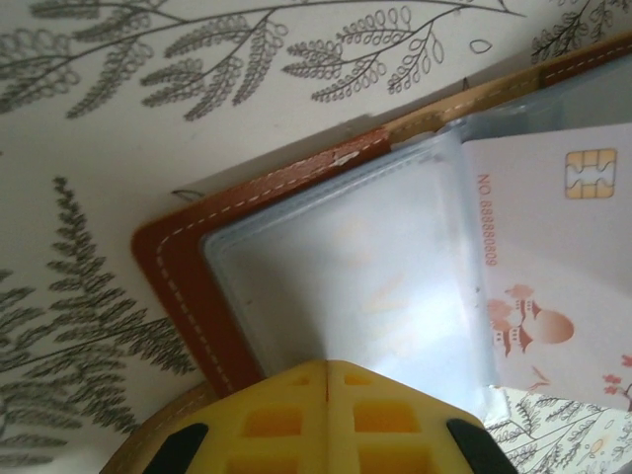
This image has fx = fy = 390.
Query: Compute the depth of the spot at (351, 53) in camera coordinates.
Result: 8.0 cm, roughly.
Query: I want to know how far the spot at (609, 157) is from the camera.
Result: I'd estimate 7.4 cm.
Query: Depth of the spot at (482, 352) minus depth of the spot at (183, 59)?
Result: 5.0 cm.
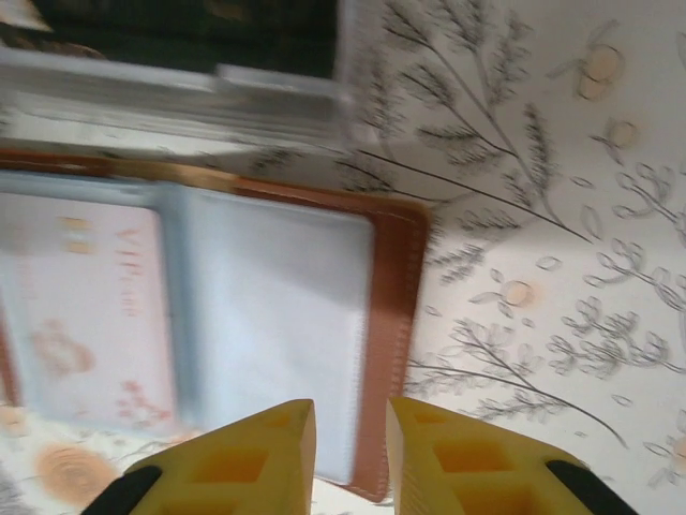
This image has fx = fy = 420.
Query: Compute the depth of the spot at (65, 462) in camera coordinates.
Result: 18.5 cm, roughly.
Query: I want to know how far the spot at (664, 151) is from the camera.
Result: I'd estimate 11.7 cm.
Query: Depth of the spot at (563, 346) minus depth of the spot at (236, 54)?
Result: 4.9 cm.
